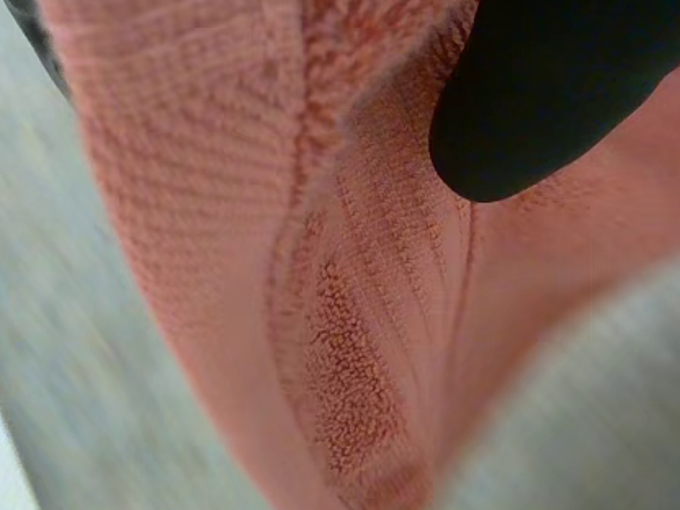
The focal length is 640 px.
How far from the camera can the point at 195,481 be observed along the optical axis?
524 mm

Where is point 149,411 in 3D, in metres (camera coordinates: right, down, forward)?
(-0.158, 0.129, 0.537)

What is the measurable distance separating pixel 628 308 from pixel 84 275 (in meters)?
0.455

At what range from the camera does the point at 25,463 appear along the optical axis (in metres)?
0.542

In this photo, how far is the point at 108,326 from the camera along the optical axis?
0.551 meters

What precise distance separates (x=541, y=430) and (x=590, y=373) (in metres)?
0.059

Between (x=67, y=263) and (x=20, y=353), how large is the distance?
0.086 meters

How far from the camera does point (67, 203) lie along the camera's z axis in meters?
0.566

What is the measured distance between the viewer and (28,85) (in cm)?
58.4

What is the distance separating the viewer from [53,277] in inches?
22.09

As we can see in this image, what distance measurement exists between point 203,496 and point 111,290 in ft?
0.616

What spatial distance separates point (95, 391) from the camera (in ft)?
1.790

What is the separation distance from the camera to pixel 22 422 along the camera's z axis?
547 mm

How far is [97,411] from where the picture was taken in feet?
1.782

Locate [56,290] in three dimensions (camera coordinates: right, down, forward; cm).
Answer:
(-24.9, 3.1, 56.0)

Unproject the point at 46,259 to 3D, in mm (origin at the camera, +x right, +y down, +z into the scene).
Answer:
(-260, 3, 563)
